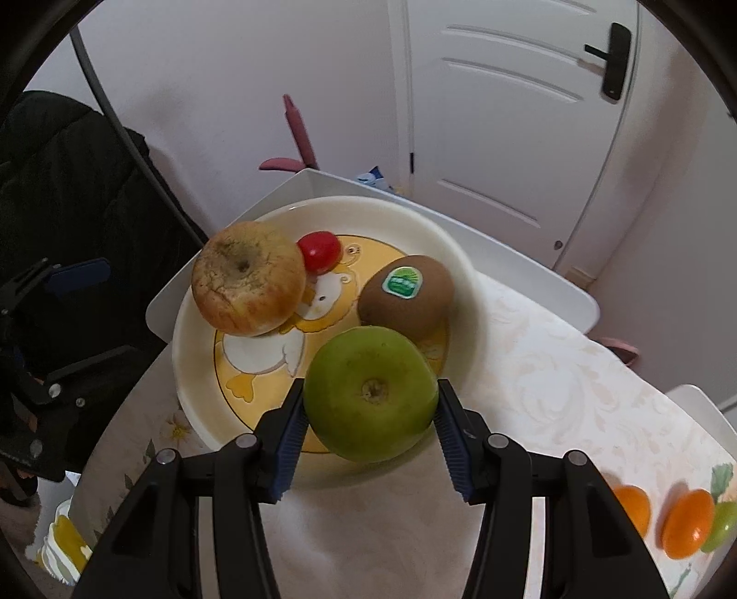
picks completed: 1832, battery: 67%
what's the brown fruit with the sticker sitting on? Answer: It's on the cream plate with the cartoon picture.
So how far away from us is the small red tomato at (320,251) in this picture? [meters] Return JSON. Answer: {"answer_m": 0.187}
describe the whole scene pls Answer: A patterned light tablecloth covers a table holding a cartoon plate of produce, with a gripper reaching in from the bottom. Some orange fruit sits off to the right, and a dark padded item is on the left. Behind the table are pale walls and a white door with a black handle.
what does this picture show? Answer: A black gripper has a round green fruit between its fingers above a plate with other produce on it.
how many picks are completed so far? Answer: 1832 picks are completed.
